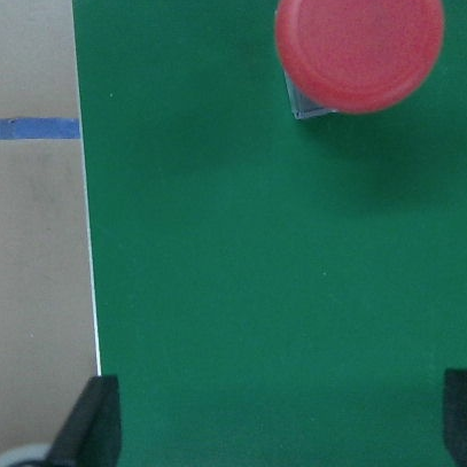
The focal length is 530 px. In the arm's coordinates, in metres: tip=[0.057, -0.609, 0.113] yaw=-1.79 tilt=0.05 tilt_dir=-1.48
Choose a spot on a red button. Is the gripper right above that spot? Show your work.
Red button: at (359, 24)
Going straight down, the gripper lands at: (264, 331)
Gap right in the image ≈ 0.018 m
Gap up in the image ≈ 0.099 m
Image right, in the arm's axes = (cos(yaw), sin(yaw)) = (cos(-1.79), sin(-1.79)) = (-0.217, -0.976)
Image up, in the arm's axes = (-sin(yaw), cos(yaw)) = (0.976, -0.217)
Move = gap right × image right + gap up × image up = 0.018 × (-0.217, -0.976) + 0.099 × (0.976, -0.217) = (0.093, -0.039) m
New position = tip + move = (0.057, -0.609) + (0.093, -0.039) = (0.150, -0.648) m
Length of the move = √(0.093² + (-0.039)²) = 0.101 m
Lined up (within 0.02 m)? 0.101 ≥ 0.02, so no
